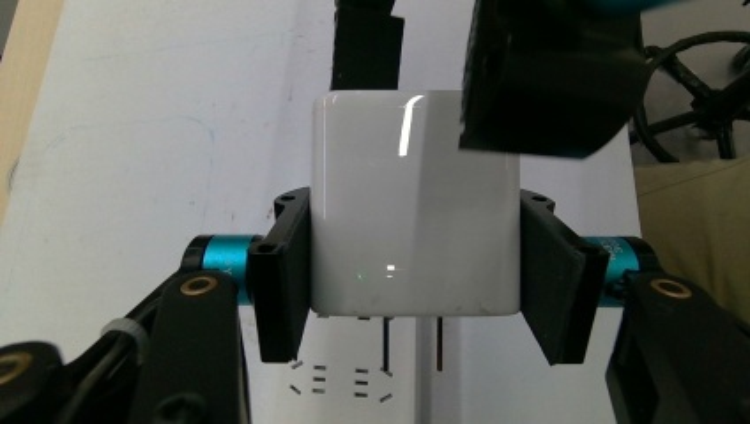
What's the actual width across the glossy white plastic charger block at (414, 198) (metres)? 0.040
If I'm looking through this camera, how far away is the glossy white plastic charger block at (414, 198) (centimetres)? 7.3
